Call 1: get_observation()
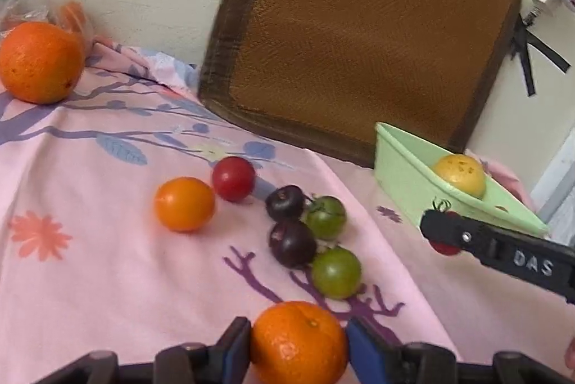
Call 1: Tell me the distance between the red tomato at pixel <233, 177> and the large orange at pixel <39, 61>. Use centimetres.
16.9 cm

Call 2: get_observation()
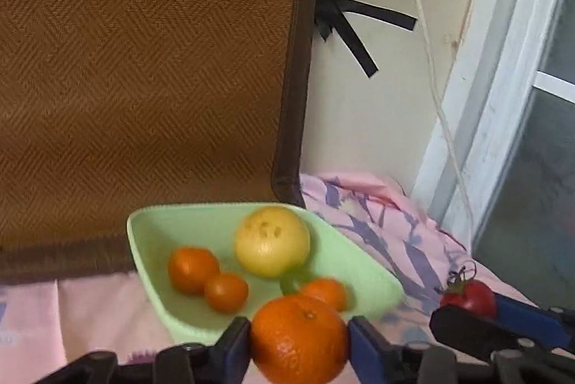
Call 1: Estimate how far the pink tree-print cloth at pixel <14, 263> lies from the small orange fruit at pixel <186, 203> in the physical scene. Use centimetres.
9.0 cm

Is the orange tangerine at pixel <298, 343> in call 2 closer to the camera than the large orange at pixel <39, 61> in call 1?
Yes

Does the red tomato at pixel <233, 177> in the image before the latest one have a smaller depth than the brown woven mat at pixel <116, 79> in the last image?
Yes

